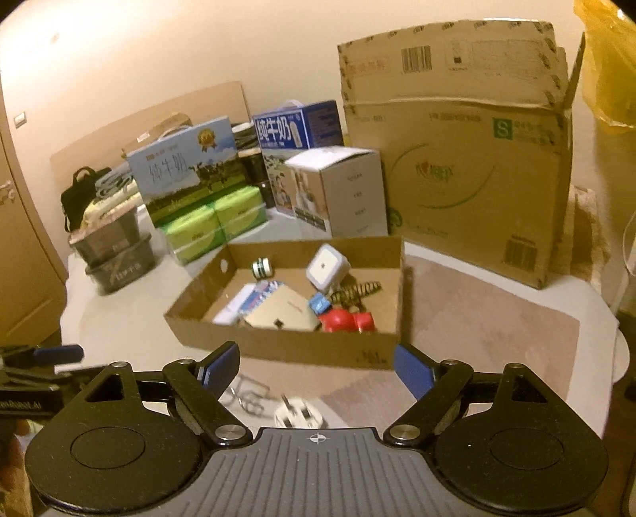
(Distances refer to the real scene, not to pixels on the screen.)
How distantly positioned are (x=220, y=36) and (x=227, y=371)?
2.208 meters

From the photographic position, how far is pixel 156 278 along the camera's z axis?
2.130ft

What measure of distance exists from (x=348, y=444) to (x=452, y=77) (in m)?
0.449

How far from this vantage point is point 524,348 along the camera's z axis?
0.306 metres

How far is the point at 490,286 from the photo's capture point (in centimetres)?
41.2

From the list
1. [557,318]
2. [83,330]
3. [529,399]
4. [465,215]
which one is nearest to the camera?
[529,399]

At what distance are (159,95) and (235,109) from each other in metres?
0.541

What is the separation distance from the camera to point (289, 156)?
63.9 cm

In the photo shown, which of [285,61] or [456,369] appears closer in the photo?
[456,369]

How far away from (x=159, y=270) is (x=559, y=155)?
2.732 feet

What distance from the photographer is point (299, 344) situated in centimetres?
34.6

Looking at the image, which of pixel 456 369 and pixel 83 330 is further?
pixel 83 330

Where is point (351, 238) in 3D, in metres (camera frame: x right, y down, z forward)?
(0.057, -0.061, 0.484)

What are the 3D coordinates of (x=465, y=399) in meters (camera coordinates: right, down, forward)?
(0.046, 0.039, 0.079)

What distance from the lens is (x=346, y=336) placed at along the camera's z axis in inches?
12.49

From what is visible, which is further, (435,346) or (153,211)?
(153,211)

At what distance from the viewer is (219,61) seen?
60.34 inches

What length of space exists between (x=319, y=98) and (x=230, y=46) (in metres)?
0.914

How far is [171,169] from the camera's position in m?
0.618

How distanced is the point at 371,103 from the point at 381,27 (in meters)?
0.807

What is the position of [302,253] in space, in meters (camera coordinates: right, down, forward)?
(-0.026, -0.039, 0.529)

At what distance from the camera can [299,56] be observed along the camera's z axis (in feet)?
4.044

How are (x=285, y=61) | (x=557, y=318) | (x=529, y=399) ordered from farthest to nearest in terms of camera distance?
(x=285, y=61) → (x=557, y=318) → (x=529, y=399)
